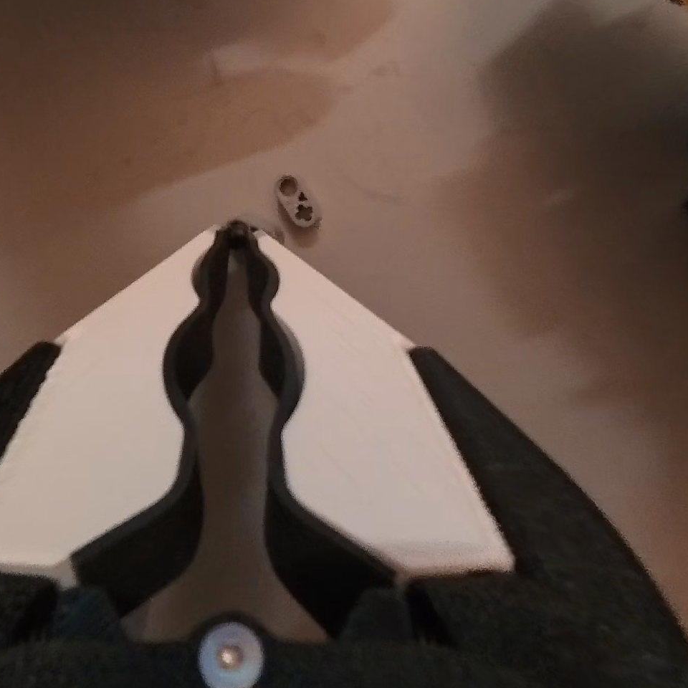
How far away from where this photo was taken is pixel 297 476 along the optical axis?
7.6 centimetres

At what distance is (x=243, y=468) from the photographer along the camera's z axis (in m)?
0.187

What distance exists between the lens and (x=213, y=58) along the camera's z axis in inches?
5.89

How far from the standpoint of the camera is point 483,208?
160 millimetres

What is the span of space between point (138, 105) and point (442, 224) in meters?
0.093

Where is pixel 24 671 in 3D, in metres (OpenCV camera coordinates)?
(-0.028, 0.029, 0.049)

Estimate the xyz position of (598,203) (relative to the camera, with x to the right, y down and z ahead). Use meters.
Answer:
(0.063, -0.037, 0.158)

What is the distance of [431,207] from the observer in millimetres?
160

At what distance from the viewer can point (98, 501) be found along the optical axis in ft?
0.223

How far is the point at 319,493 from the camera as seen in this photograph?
0.074 m

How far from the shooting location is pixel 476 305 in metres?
0.168

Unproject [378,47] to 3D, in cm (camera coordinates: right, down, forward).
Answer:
(0.8, -7.8, 14.8)

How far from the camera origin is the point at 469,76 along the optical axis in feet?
0.492
